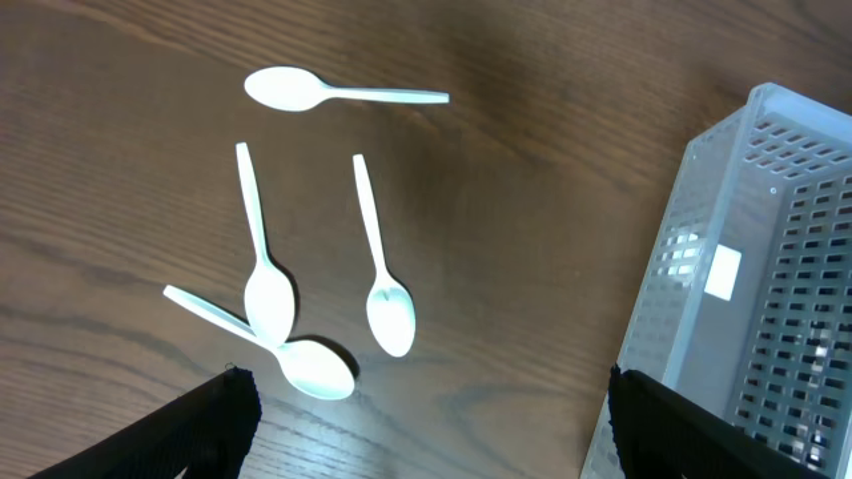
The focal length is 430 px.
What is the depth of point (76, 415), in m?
0.324
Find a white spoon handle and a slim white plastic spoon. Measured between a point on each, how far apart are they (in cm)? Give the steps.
White spoon handle: pixel (244, 160), depth ≈ 35.8 cm
Slim white plastic spoon: pixel (317, 373), depth ≈ 33.7 cm
Offset across the image ≈ 18.3 cm
Depth offset = 35.8 - 33.7 = 2.1 cm
Distance = √(offset across the image² + depth offset²) = √(18.3² + 2.1²) = 18.4 cm
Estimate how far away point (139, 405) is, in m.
0.328
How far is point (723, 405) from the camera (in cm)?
36.8
